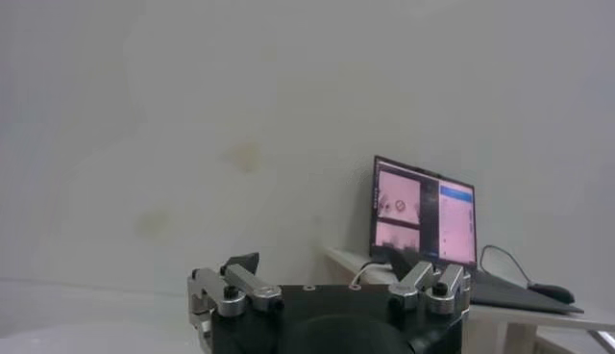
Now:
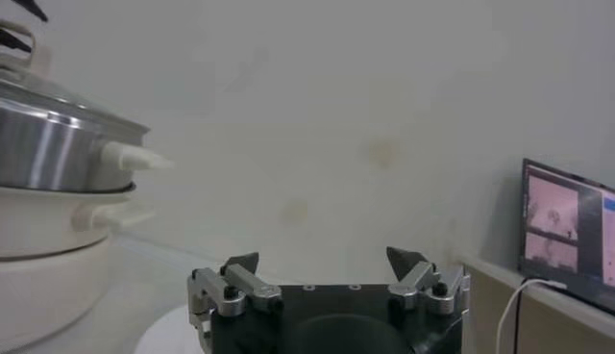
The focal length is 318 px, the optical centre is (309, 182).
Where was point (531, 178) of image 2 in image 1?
[381, 173]
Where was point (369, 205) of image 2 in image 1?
[233, 209]
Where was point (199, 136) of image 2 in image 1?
[28, 148]
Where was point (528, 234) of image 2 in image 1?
[379, 223]
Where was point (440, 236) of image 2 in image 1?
[306, 232]
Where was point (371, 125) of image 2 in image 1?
[230, 130]
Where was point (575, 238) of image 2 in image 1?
[417, 222]
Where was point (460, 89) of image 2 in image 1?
[316, 94]
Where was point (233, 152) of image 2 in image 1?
[74, 164]
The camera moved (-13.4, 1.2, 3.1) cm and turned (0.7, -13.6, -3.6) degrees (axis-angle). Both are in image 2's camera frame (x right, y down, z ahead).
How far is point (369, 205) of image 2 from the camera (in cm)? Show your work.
In image 1: (233, 209)
Lens distortion: small
With the camera's turn undone = (233, 209) rotated by (-0.7, 13.6, 3.6) degrees = (308, 210)
Parallax in x = 308 - 369 = -61 px
Pixels from centre = 308 - 309 = -1 px
Depth = (focal length * move right - pixels from centre * move ahead) / parallax = (318 * (-13.4) - (-1) * 3.1) / (-61) = (-4261.2 - (-3.1)) / (-61) = -4258.1 / (-61) = 69.8 cm
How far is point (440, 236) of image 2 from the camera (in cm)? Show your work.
In image 1: (306, 232)
Lens distortion: small
With the camera's turn undone = (306, 232) rotated by (-0.7, 13.6, 3.6) degrees = (379, 239)
Parallax in x = 379 - 440 = -61 px
Pixels from centre = 379 - 309 = 70 px
Depth = (focal length * move right - pixels from centre * move ahead) / parallax = (318 * (-13.4) - 70 * 3.1) / (-61) = (-4261.2 - 217) / (-61) = -4478.2 / (-61) = 73.4 cm
